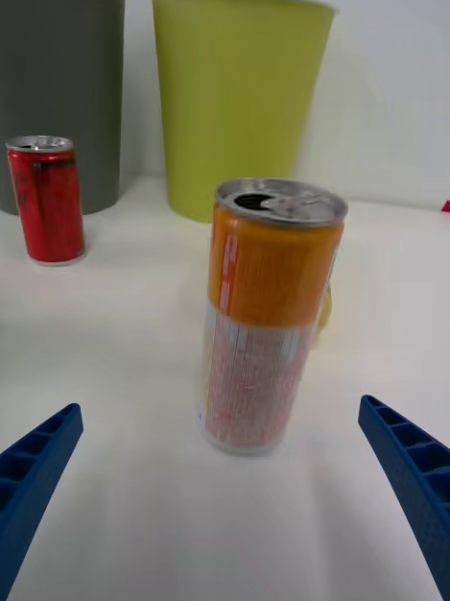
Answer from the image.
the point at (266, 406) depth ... 0.178 m
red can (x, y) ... (45, 200)
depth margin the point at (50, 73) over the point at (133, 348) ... 0.088 m
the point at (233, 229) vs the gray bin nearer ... the point at (233, 229)
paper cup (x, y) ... not visible
